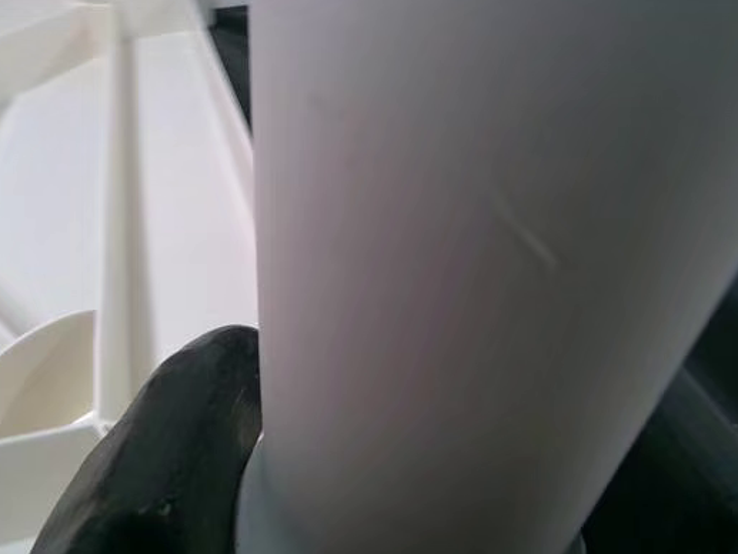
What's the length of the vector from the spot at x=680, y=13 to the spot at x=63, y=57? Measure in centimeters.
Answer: 39.8 cm
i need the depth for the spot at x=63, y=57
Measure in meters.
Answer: 0.358 m
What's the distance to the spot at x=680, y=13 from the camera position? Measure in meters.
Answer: 0.047 m
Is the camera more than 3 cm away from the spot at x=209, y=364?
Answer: Yes
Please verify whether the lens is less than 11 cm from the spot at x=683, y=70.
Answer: Yes
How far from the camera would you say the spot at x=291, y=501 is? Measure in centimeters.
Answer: 6.3 cm
